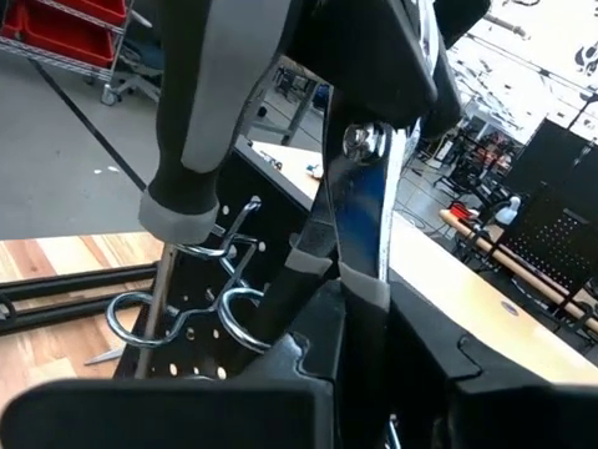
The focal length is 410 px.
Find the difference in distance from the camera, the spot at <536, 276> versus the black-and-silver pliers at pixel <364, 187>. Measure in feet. 6.4 feet
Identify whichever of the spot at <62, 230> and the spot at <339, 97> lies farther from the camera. The spot at <62, 230>
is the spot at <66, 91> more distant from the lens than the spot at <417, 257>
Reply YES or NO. YES
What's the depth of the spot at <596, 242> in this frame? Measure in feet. 6.3 feet
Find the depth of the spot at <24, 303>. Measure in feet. 1.8 feet
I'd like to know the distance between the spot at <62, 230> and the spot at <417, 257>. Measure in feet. 5.2 feet
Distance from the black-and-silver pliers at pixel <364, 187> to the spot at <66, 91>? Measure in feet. 12.0 feet
